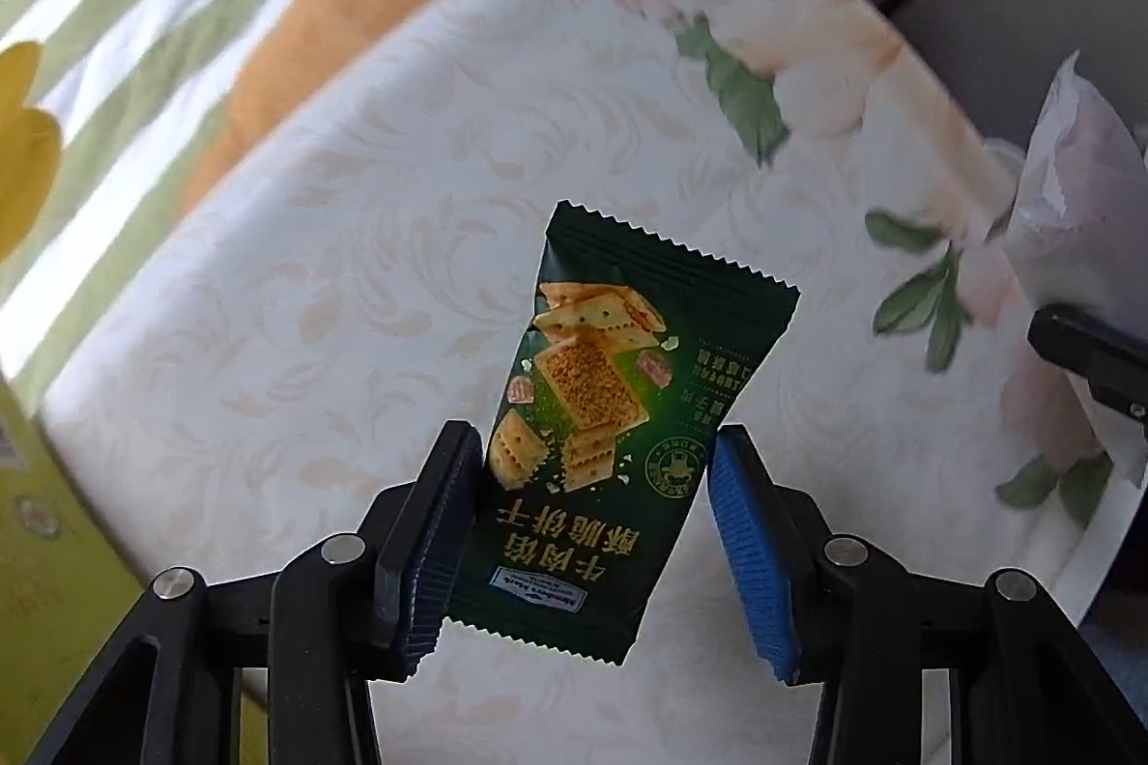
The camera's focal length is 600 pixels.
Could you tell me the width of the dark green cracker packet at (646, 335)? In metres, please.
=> Side to side, the width of the dark green cracker packet at (646, 335) is about 0.043 metres.
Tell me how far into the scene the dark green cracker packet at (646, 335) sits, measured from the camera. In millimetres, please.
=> The dark green cracker packet at (646, 335) is at a depth of 115 millimetres.
